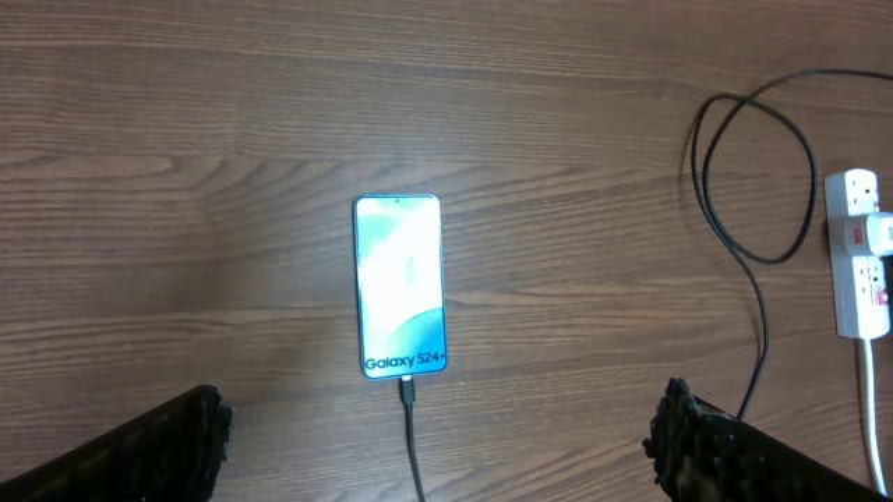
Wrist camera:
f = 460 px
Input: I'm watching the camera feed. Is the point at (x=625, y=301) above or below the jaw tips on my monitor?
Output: Above
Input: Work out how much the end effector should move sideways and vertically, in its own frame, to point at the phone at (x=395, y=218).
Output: 1.8 inches left, 3.0 inches down
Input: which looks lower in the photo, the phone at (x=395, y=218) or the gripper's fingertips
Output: The gripper's fingertips
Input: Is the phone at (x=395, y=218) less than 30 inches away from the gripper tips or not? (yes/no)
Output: Yes
